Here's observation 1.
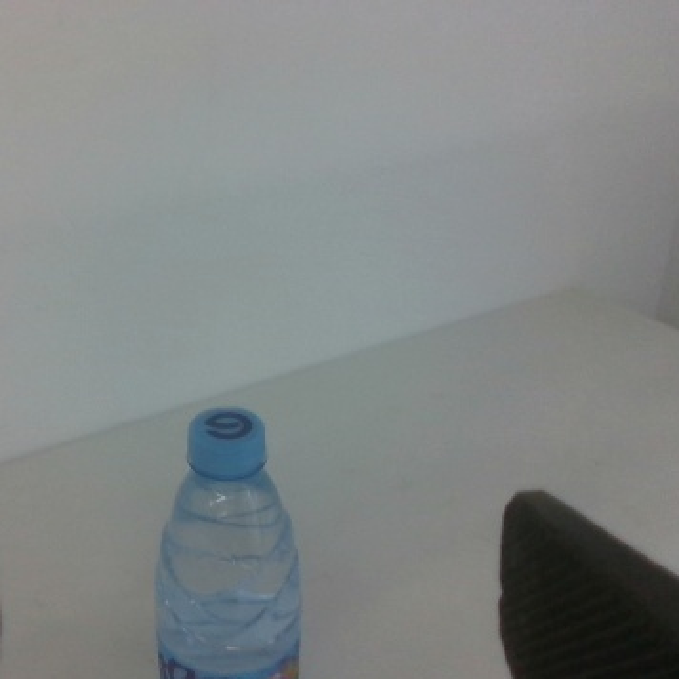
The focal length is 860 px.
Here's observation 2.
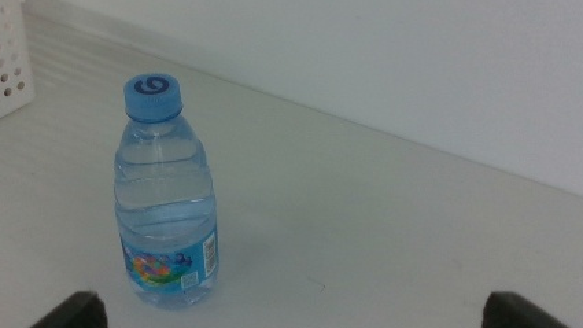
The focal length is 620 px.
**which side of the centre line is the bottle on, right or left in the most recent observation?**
left

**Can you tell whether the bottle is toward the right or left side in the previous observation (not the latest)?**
left

